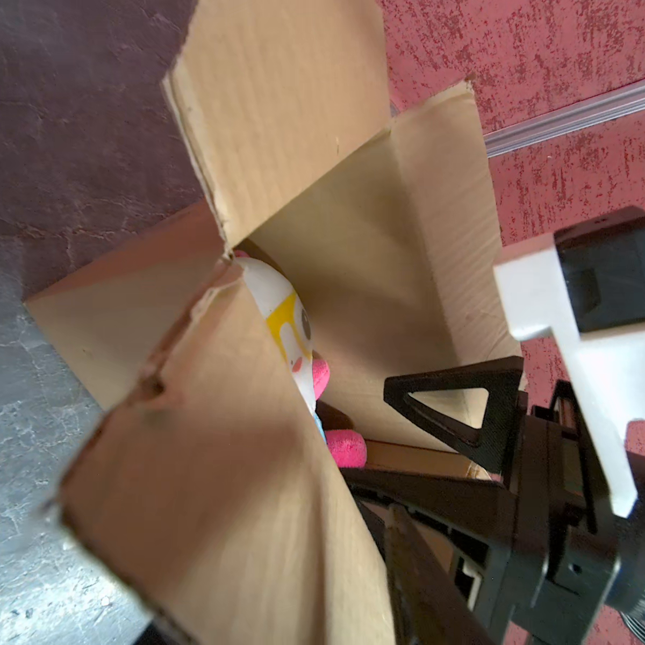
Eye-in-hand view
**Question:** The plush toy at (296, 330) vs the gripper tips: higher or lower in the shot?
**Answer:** higher

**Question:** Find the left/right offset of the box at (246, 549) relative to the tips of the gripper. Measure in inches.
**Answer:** left 0.4 inches

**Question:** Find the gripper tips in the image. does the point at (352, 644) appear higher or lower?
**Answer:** lower

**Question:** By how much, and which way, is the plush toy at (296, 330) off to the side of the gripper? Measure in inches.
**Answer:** left 0.3 inches

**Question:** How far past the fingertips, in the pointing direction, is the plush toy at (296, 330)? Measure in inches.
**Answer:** 5.4 inches

